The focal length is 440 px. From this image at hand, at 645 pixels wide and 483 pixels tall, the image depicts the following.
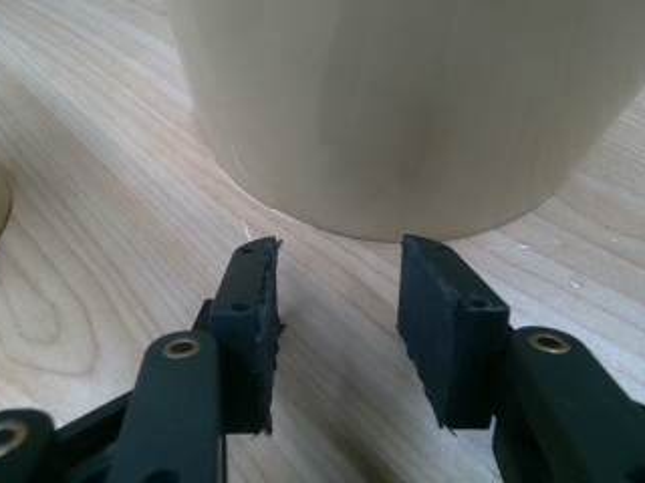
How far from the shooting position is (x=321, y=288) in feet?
0.379

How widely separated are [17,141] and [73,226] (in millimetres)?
45

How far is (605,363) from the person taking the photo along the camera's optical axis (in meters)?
0.108

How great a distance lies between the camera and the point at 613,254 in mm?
124

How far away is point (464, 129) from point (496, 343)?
0.148ft

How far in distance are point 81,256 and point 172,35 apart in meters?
0.104

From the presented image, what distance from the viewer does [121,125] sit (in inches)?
5.74

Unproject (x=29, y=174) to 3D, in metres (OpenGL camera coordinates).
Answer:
(-0.093, 0.021, -0.134)

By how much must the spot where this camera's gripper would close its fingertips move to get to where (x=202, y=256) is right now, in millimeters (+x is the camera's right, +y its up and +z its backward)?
(-37, 2, -7)

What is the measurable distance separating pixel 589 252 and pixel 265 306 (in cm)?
9.9

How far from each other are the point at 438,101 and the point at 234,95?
48mm

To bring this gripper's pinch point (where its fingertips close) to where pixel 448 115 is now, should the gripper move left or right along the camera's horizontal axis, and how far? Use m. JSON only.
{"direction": "right", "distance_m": 0.021}

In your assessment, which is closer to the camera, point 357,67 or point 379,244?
point 357,67

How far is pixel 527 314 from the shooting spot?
113 mm

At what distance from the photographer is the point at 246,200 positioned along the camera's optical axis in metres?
0.130

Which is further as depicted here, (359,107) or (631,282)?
(631,282)

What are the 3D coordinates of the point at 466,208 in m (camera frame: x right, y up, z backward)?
(0.037, 0.009, -0.113)

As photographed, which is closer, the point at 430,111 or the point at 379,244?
the point at 430,111

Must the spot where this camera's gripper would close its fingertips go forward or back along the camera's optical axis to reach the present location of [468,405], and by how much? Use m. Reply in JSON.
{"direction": "back", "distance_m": 0.042}

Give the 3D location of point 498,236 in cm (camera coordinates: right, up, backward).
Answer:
(5.0, 0.1, -12.6)

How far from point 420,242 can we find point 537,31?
1.62 inches

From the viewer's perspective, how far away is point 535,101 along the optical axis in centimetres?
8.8

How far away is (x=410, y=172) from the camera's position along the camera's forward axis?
10.0 centimetres

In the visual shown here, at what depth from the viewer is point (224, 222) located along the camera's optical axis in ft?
0.413

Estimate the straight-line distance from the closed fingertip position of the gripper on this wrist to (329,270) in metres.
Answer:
0.006
